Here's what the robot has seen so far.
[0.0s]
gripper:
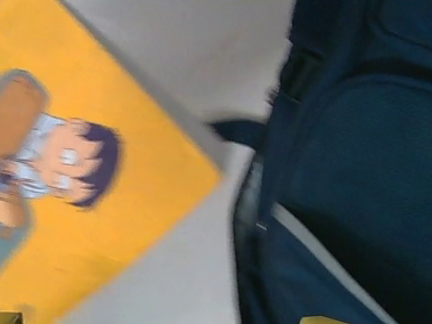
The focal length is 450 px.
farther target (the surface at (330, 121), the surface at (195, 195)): the surface at (330, 121)
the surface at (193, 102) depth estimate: 44.7 centimetres
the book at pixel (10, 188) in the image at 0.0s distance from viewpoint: 19.9 centimetres
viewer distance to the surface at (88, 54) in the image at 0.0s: 19.4 centimetres
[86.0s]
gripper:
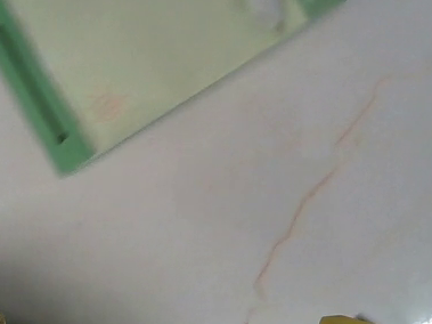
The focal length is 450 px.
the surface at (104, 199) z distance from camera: 21.6 centimetres
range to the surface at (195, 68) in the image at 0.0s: 44.7 centimetres
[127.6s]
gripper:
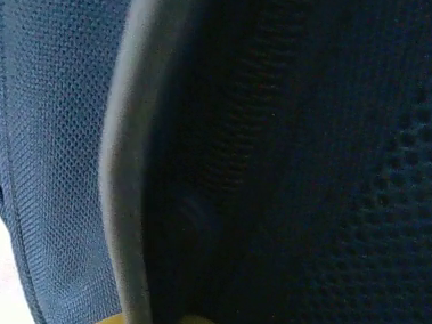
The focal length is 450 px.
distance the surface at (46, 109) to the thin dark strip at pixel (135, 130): 5.2 centimetres
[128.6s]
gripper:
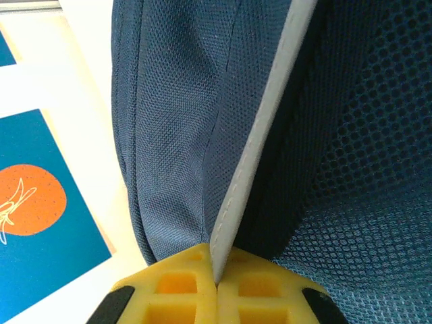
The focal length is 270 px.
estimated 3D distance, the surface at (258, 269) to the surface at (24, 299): 72.5 centimetres
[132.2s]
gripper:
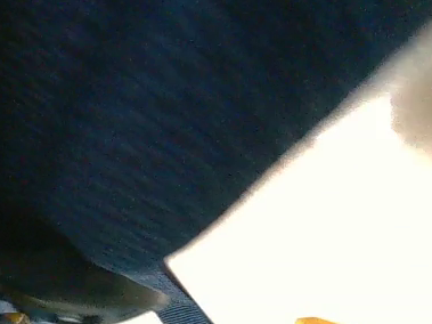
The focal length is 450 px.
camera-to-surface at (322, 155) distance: 11.7 centimetres
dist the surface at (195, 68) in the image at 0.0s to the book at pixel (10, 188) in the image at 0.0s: 27.9 centimetres
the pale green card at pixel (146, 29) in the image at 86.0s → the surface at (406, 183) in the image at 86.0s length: 13.0 centimetres
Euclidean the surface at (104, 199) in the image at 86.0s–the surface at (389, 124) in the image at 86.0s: 13.3 centimetres
